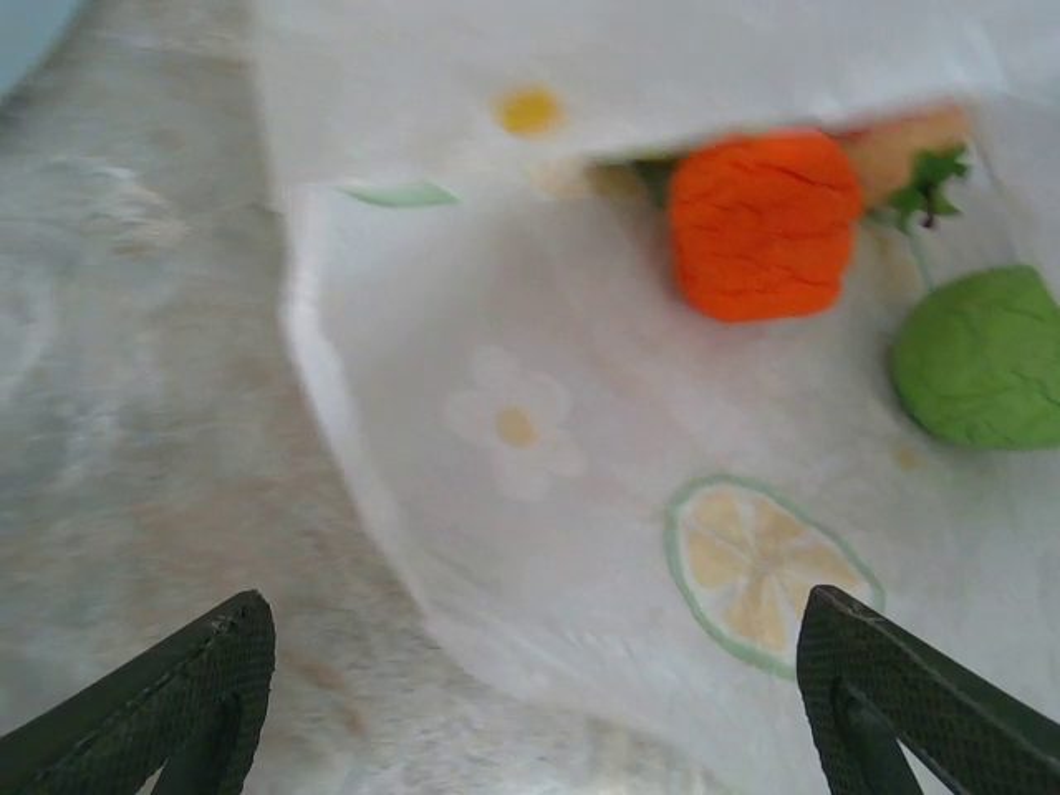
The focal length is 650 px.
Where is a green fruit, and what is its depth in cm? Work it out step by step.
Pixel: (978, 351)
Opposite edges: (974, 275), (974, 446)
Size in the image = 446 - 275 = 171 px
Real size ≈ 6.2 cm
Distance from the camera = focal length · real size / size in the image = 650 · 6.2 / 171 = 23.6 cm
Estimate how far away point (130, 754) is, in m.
0.063
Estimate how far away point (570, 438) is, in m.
0.192
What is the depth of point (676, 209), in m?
0.198
